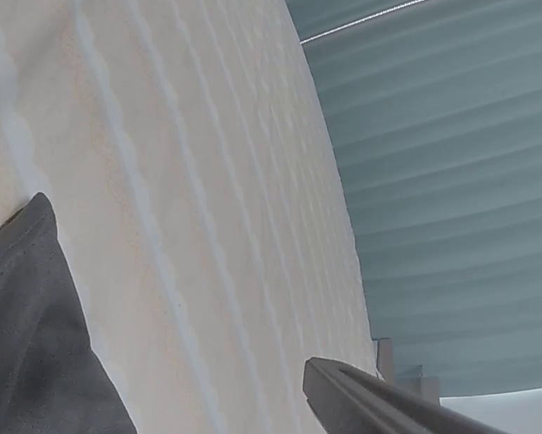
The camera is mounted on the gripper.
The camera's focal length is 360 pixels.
Of the spot at pixel (x=265, y=413) and the spot at pixel (x=303, y=320), the one sitting further away is the spot at pixel (x=303, y=320).
Depth comparison of the spot at pixel (x=191, y=220) and the spot at pixel (x=379, y=263): the farther is the spot at pixel (x=379, y=263).
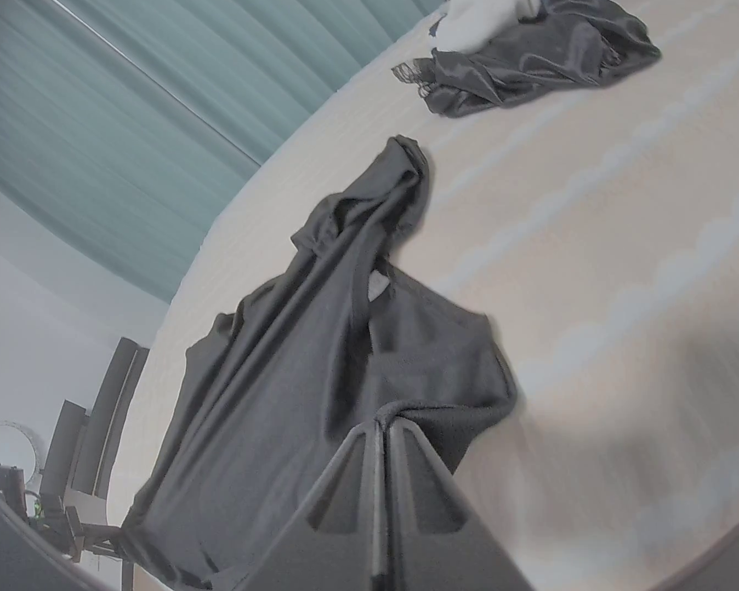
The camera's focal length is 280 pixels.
Of the spot at pixel (x=502, y=100) and the spot at pixel (x=202, y=138), the one sitting further away is the spot at pixel (x=202, y=138).
Depth comparison of the spot at pixel (x=324, y=302) and the spot at pixel (x=157, y=256): the farther is the spot at pixel (x=157, y=256).
